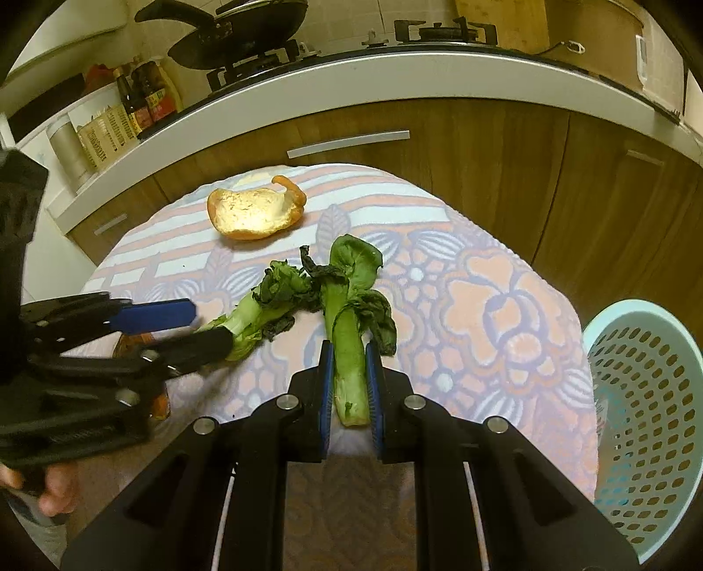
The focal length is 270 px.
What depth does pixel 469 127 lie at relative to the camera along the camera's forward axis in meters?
0.256

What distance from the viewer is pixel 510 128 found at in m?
0.246

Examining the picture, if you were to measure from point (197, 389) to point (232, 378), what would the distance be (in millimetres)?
28

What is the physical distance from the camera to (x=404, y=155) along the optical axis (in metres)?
0.297

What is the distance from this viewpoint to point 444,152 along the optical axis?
0.288 m

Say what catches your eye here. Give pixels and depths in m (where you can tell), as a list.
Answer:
- tablecloth (483, 308): 0.139 m
- bok choy stalk (349, 352): 0.114 m
- basket (650, 395)
- orange peel (255, 213): 0.199 m

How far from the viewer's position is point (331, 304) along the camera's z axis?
13.3cm

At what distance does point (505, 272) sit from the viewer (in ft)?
0.497

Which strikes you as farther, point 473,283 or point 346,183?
point 346,183

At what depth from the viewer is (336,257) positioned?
15.0 cm

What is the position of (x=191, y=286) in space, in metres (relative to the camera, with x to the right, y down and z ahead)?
(-0.132, 0.000, 0.198)

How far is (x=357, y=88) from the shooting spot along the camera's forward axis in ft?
0.737

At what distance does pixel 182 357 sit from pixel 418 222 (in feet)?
0.547

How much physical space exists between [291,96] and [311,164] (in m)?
0.092

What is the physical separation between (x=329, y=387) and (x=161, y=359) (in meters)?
0.073

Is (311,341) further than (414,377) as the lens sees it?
Yes

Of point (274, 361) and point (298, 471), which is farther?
point (274, 361)

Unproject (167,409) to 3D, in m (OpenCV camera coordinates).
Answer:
(-0.119, 0.080, 0.133)
